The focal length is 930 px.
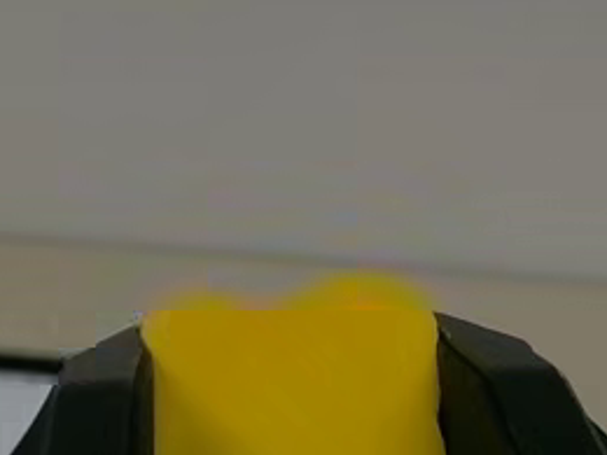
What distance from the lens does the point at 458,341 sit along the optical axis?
9.1 cm

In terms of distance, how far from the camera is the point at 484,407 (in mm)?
80

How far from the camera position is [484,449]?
0.261 feet

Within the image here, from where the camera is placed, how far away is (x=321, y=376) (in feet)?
0.294

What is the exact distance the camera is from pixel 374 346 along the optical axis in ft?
0.303

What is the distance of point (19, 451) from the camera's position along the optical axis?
0.240 ft

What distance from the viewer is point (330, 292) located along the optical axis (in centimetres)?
9.7
